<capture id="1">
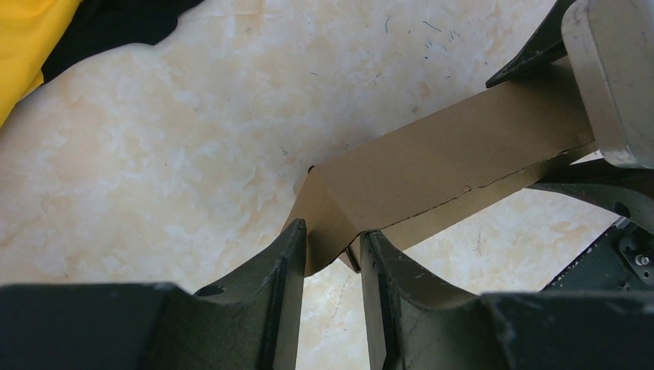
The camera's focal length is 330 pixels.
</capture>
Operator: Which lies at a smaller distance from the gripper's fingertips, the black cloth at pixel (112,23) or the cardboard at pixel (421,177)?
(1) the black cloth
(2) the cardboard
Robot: (2) the cardboard
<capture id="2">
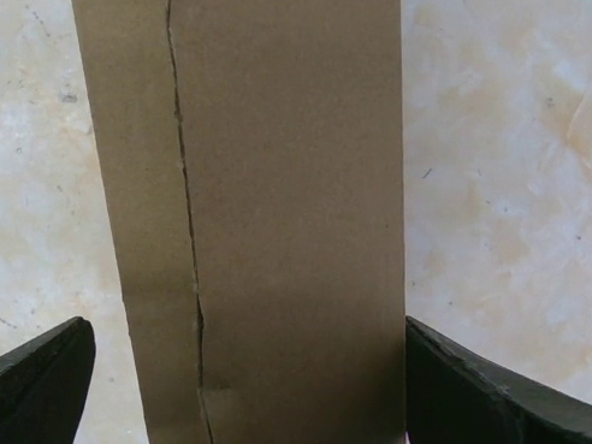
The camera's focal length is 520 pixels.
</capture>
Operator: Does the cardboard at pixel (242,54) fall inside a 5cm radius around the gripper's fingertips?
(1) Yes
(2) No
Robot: (2) No
